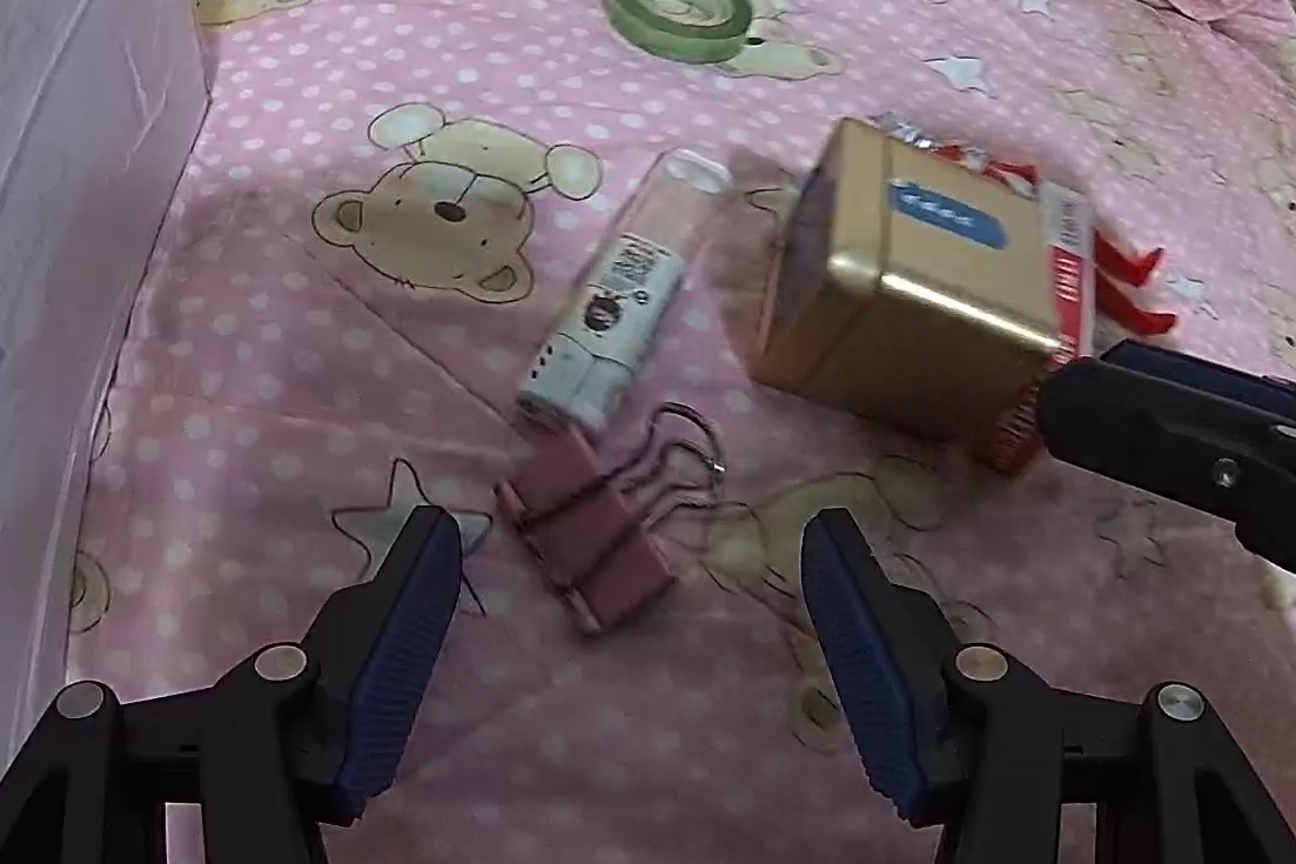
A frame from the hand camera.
Looking at the white glue stick, how wide is it?
0.7 inches
distance from camera to the white glue stick?
5.6 inches
Estimate depth: the gold tin.
4.9 inches
